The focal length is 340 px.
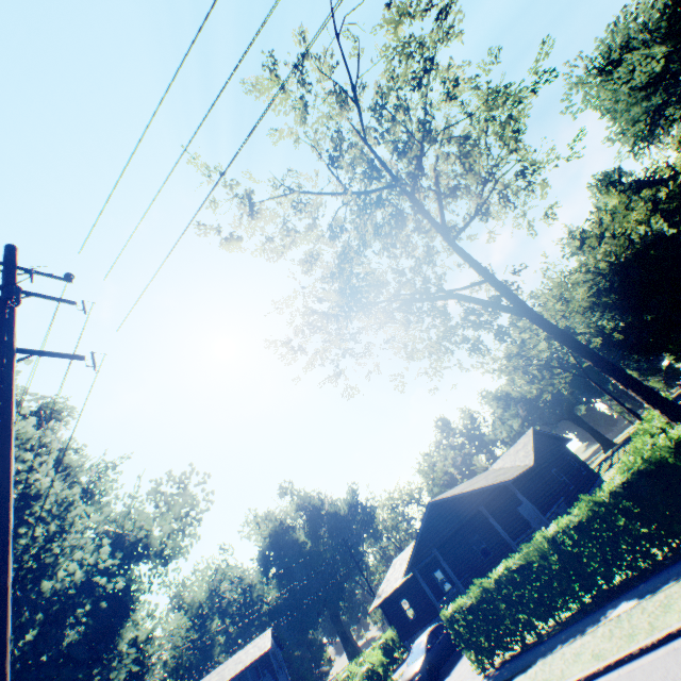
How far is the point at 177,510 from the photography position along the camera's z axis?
1959cm

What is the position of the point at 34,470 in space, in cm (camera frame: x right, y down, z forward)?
(-1113, 474, 1238)

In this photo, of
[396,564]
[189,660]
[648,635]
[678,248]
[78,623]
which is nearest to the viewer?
[648,635]

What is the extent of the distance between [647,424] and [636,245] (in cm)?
3137

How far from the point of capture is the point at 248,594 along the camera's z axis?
261ft

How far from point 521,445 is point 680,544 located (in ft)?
61.8

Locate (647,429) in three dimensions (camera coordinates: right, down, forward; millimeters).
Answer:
(14059, 4069, 15594)

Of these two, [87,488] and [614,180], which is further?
[614,180]

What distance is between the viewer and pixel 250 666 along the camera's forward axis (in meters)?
36.8

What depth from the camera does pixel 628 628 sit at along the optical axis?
8125 mm

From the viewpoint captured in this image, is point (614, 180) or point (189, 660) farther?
point (189, 660)

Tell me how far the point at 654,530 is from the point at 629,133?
157ft

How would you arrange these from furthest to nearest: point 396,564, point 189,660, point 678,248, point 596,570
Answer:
1. point 189,660
2. point 678,248
3. point 396,564
4. point 596,570

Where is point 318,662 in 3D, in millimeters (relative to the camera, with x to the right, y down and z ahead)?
(-4709, 69480, 73500)

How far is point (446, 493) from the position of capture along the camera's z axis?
24.2 metres

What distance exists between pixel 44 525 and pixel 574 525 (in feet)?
62.6

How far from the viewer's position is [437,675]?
16922 mm

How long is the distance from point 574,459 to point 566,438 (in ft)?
7.71

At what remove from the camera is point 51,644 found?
41.7 ft

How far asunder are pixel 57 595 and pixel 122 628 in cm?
961

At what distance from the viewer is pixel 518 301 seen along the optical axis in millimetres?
15289

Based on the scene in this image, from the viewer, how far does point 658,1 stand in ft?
121

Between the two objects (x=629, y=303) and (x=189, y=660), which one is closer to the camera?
(x=629, y=303)
